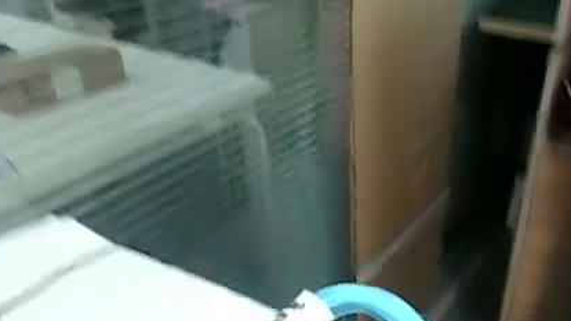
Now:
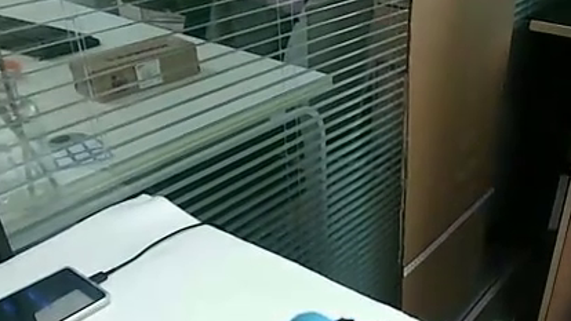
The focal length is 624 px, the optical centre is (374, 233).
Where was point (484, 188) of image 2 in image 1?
[439, 191]
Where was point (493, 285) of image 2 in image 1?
[451, 289]
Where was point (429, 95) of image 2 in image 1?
[377, 98]
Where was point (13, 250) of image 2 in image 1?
out of view
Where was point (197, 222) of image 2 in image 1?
[112, 246]
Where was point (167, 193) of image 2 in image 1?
[83, 211]
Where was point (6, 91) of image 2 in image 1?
out of view
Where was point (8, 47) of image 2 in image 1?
out of view
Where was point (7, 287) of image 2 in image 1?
out of view
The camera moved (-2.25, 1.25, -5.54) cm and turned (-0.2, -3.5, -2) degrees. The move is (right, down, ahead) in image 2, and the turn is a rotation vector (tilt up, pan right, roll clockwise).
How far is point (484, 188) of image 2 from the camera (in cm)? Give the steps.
Same point in image 1: (439, 191)
Lens distortion: small
Without the rotation = (439, 191) rotated by (0.2, 3.5, 2) degrees = (479, 191)
Parallax in x = 479 - 484 = -5 px, too small to triangulate
Estimated depth ~ 162.3 cm
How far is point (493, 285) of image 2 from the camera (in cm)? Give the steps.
Same point in image 1: (451, 289)
Lens distortion: small
Without the rotation = (451, 289) rotated by (0.2, 3.5, 2) degrees = (488, 291)
Parallax in y = 291 - 285 = 6 px, too small to triangulate
Estimated depth ~ 182.2 cm
